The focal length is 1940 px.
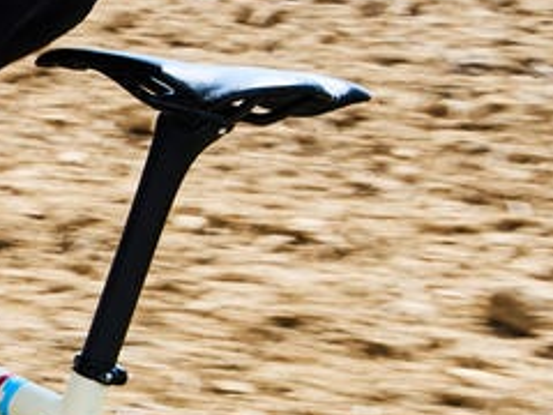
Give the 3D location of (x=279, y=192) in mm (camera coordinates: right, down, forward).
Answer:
(10, -43, 5630)

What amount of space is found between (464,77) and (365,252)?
1.48 m

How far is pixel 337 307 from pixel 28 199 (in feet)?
3.68

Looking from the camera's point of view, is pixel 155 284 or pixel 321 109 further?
pixel 155 284

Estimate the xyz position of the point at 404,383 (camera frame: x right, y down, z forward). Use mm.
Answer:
(295, 407, 4485)

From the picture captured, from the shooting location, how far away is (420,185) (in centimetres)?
568

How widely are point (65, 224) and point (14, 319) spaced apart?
2.08 feet

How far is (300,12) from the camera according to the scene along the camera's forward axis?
729 cm

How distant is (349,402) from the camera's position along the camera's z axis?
4401mm

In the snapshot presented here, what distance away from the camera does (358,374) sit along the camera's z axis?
4.54m

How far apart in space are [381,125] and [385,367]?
1680 millimetres

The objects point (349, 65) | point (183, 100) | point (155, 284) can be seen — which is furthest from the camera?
point (349, 65)

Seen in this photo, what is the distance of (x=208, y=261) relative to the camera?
17.0ft

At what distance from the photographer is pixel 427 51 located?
679 centimetres

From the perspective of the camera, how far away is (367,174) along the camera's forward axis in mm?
5757

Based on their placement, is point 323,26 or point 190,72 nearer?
point 190,72

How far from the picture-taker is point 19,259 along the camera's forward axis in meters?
5.17

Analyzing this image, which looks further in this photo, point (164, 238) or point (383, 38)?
point (383, 38)

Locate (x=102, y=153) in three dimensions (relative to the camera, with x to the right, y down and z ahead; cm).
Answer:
(-53, -17, 591)

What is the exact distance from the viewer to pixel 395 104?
6309 millimetres

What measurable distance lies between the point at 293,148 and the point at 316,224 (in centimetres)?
60

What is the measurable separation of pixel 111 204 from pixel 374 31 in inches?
72.9

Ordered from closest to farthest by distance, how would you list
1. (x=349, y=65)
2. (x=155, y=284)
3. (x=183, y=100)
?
(x=183, y=100) < (x=155, y=284) < (x=349, y=65)
